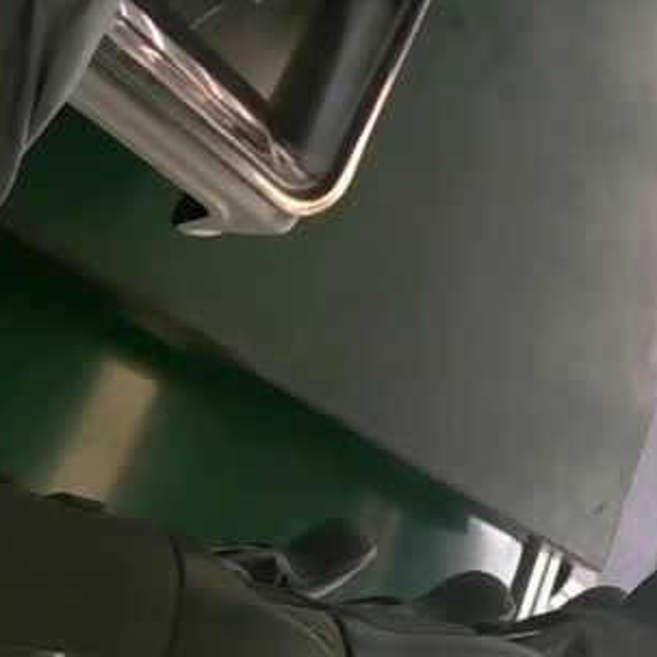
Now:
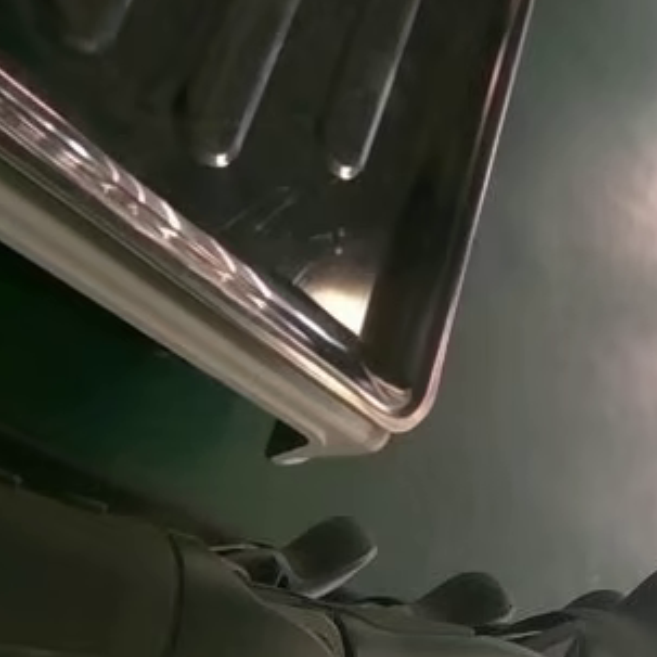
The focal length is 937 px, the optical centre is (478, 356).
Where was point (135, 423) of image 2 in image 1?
[35, 166]
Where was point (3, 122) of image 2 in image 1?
out of view
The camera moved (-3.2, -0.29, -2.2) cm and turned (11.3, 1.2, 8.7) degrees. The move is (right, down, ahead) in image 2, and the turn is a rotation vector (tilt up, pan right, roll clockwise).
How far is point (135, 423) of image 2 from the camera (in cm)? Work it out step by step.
Same point in image 1: (35, 166)
Lens distortion: small
With the camera's turn undone = (35, 166) rotated by (-11.3, -1.2, -8.7) degrees = (7, 422)
Disparity in x = 7 - 135 = -128 px
Pixels from centre = 7 - 478 = -471 px
Depth = (focal length × move right - pixels from centre × move ahead) / disparity = (937 × (-3.2) - (-471) × (-2.2)) / (-128) = (-2998.4 - 1036.2) / (-128) = -4034.6 / (-128) = 31.5 cm
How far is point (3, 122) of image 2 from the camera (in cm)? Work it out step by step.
Same point in image 1: out of view, so can't triangulate
Depth by eye ≈ 19.1 cm
